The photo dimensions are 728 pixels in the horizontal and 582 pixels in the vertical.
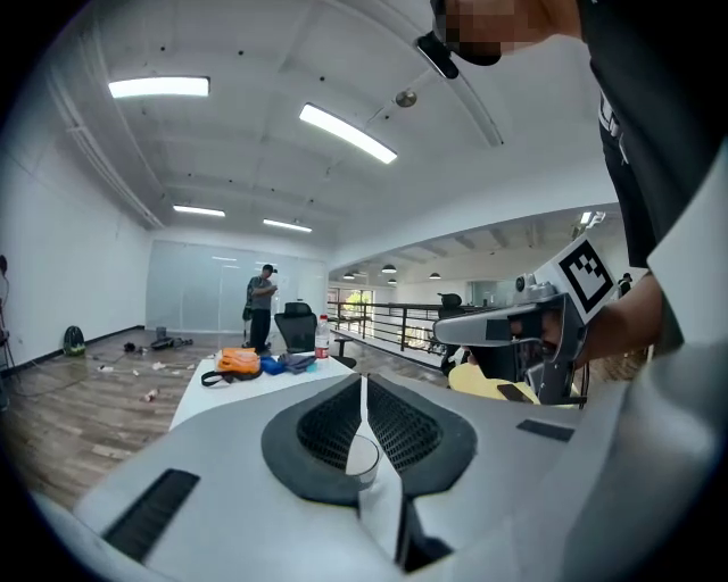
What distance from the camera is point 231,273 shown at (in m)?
3.964

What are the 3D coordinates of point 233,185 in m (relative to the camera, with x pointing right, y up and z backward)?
(-3.268, 2.549, -3.244)

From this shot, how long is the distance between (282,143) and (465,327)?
12.525 ft

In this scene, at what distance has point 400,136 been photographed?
7.231 feet

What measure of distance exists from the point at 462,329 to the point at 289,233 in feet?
18.983

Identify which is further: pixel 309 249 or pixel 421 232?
pixel 309 249

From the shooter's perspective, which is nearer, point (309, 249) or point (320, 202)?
point (320, 202)

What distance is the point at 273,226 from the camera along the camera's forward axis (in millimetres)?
4746

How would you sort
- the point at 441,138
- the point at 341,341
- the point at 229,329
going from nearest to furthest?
the point at 341,341 → the point at 441,138 → the point at 229,329

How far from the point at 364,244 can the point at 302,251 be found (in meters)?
2.265

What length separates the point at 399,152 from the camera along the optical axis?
8.388ft

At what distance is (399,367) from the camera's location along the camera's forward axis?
8.737ft

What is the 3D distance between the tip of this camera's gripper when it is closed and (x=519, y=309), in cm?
14.1

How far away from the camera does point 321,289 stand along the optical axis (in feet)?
18.421

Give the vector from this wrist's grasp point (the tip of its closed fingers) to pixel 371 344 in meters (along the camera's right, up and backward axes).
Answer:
(0.123, -1.268, -3.762)

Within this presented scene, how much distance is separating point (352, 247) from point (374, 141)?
3217 mm

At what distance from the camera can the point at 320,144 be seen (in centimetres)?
249.0

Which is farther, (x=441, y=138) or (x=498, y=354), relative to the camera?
(x=441, y=138)

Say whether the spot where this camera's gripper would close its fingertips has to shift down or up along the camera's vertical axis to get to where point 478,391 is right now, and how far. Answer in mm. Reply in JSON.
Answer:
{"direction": "down", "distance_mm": 381}

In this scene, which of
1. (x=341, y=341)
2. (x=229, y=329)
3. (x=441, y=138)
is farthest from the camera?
(x=229, y=329)

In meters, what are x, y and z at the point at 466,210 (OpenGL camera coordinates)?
(1.539, 1.184, -2.259)

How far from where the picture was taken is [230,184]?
10.454 feet

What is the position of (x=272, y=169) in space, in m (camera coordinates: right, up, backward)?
(-2.021, 2.575, -3.007)

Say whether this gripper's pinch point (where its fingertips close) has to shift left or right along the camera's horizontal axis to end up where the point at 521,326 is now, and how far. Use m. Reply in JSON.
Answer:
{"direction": "right", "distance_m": 0.139}

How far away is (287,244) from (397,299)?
4004 millimetres

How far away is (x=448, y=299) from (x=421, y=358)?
160.8cm

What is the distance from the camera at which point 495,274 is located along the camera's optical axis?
4.834 m
